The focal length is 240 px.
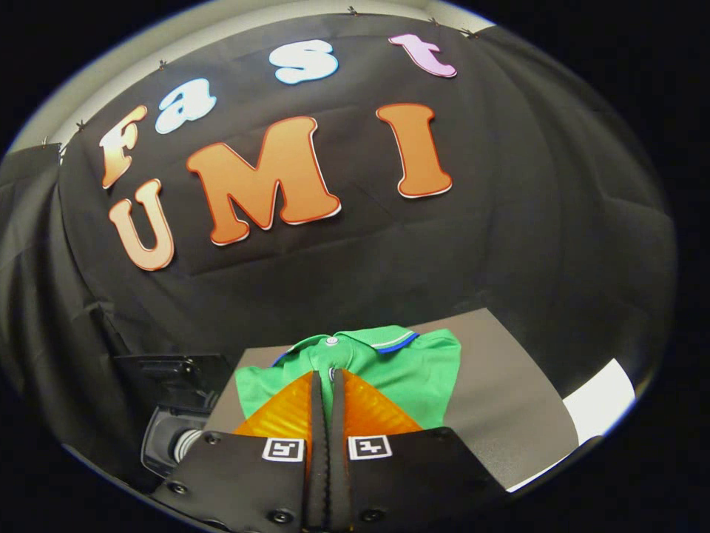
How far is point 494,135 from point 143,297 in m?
1.364

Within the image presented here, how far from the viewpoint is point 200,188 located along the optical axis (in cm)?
51.6

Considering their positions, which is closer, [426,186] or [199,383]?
[199,383]

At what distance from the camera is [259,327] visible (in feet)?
2.280

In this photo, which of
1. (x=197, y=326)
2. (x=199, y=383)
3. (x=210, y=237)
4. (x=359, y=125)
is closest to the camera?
(x=199, y=383)

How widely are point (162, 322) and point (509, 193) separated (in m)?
1.325

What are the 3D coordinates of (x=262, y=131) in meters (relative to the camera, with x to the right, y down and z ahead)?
(-0.222, -0.397, 0.475)

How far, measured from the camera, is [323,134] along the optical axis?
0.495 m

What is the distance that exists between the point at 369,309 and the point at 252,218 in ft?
1.442

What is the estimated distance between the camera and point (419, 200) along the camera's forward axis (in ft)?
1.892

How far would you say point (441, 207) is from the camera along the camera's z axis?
0.586 meters

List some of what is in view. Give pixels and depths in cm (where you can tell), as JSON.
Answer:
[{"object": "booth wall", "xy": [439, 244], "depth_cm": 62.6}, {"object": "green polo shirt", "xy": [418, 370]}, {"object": "blue-edged collar", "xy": [391, 341]}, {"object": "dark washing machine", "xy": [173, 414]}, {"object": "small white button", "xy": [331, 341]}]

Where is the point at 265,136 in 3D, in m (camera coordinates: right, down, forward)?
(-0.214, -0.379, 0.482)

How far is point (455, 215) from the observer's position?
0.596m

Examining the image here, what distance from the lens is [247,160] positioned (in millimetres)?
503

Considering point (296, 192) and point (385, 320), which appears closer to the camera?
point (296, 192)

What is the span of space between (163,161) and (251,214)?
371mm

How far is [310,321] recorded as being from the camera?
0.695 m
